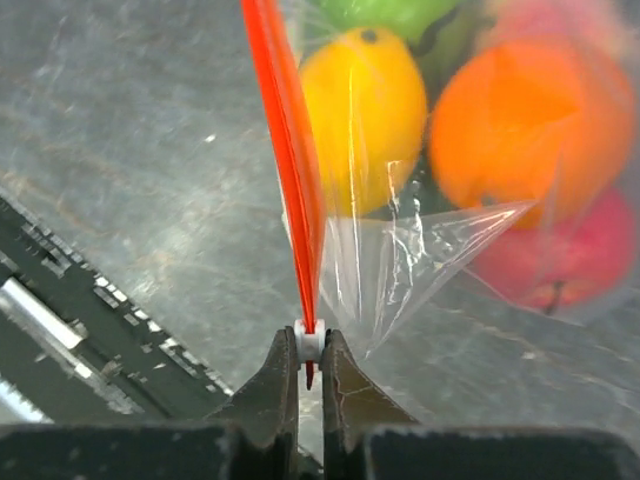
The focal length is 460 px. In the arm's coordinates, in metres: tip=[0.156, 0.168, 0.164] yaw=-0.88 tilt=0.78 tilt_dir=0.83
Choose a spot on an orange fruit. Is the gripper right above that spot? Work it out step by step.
Orange fruit: at (534, 122)
Where the gripper would land: (347, 281)
Error right in the image ≈ 0.106 m
Error up in the image ≈ 0.094 m
Image right, in the arm's axes = (cos(yaw), sin(yaw)) = (cos(-0.88), sin(-0.88)) = (0.637, -0.771)
Image up, in the arm's axes = (-sin(yaw), cos(yaw)) = (0.771, 0.637)
Move = error right · image right + error up · image up = 0.106 · (0.637, -0.771) + 0.094 · (0.771, 0.637) = (0.140, -0.022) m
Target = tip + move = (0.156, 0.168) + (0.140, -0.022) = (0.296, 0.146) m
Length of the move = √(0.140² + (-0.022)²) = 0.142 m
Lined up (within 0.02 m)? 0.142 ≥ 0.02, so no
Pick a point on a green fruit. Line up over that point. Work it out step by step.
Green fruit: at (438, 28)
Where the gripper would land: (347, 281)
Error right in the image ≈ 0.054 m
Error up in the image ≈ 0.154 m
Image right, in the arm's axes = (cos(yaw), sin(yaw)) = (cos(-0.88), sin(-0.88)) = (0.637, -0.771)
Image up, in the arm's axes = (-sin(yaw), cos(yaw)) = (0.771, 0.637)
Move = error right · image right + error up · image up = 0.054 · (0.637, -0.771) + 0.154 · (0.771, 0.637) = (0.153, 0.056) m
Target = tip + move = (0.156, 0.168) + (0.153, 0.056) = (0.309, 0.224) m
Length of the move = √(0.153² + 0.056²) = 0.163 m
Lined up before moving (within 0.02 m)? 0.163 ≥ 0.02, so no
